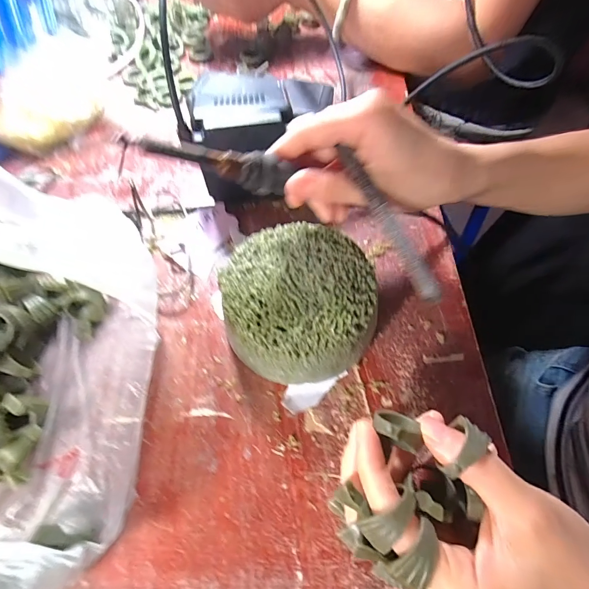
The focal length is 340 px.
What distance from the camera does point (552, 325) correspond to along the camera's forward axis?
58.5 cm

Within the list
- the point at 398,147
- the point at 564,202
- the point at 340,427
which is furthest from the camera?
the point at 564,202

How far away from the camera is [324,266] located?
0.741ft

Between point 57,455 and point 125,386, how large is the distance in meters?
0.054

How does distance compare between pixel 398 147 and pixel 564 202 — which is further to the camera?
pixel 564 202

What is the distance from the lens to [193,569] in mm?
185

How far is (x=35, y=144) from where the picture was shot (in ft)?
1.130

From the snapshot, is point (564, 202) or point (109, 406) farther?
point (564, 202)

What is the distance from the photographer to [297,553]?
0.187 m

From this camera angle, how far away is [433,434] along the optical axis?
0.515ft

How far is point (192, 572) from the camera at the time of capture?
185 mm

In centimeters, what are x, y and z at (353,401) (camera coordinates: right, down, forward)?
(3.9, 7.1, 22.7)

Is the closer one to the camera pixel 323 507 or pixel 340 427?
pixel 323 507

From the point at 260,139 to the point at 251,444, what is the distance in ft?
0.720

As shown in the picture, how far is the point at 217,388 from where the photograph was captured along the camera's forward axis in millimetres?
234

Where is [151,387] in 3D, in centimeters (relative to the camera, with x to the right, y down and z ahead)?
(-9.8, 6.4, 23.7)

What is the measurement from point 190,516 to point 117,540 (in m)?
0.040

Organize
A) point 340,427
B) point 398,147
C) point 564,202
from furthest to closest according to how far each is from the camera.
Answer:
point 564,202 > point 340,427 > point 398,147

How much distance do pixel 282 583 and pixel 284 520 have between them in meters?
0.029

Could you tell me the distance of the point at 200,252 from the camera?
0.287 metres

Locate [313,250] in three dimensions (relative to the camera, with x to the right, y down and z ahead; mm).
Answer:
(13, -29, 233)

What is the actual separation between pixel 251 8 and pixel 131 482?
1.524 feet

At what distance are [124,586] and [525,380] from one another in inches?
15.38
